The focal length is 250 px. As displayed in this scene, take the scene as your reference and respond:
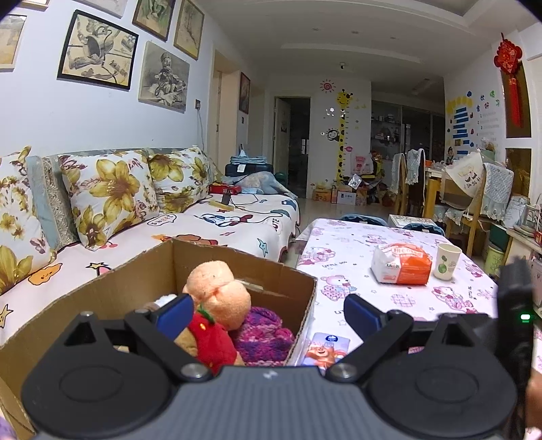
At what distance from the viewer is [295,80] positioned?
131.82 inches

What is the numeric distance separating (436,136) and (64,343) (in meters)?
4.941

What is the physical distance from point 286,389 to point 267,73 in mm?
4051

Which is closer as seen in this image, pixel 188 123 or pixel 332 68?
pixel 188 123

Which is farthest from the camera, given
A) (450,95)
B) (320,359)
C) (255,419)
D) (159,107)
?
(450,95)

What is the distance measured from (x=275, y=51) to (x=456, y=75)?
218.8cm

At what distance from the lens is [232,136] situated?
262.8 cm

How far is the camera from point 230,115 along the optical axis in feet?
8.406

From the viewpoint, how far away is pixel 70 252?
2.080 ft

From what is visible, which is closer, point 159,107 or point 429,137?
point 159,107

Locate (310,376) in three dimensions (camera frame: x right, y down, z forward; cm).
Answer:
(1.1, 3.6, 5.8)

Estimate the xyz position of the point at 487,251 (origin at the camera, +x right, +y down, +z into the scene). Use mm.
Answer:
(1753, 109, 1471)

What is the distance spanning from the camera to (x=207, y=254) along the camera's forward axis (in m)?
0.296

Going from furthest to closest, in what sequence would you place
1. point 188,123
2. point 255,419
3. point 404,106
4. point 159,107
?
point 404,106, point 188,123, point 159,107, point 255,419

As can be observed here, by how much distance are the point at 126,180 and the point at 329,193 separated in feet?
10.824

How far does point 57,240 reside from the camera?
640 mm

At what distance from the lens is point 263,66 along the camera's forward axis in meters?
2.960

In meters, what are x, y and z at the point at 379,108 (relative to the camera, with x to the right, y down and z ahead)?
(1.891, -2.212, 3.639)

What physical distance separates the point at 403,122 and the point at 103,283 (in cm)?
473.3

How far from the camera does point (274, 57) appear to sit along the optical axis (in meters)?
2.615

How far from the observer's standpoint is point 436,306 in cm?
37.2

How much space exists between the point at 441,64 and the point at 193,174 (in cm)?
301.6

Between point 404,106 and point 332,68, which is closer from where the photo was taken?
point 332,68
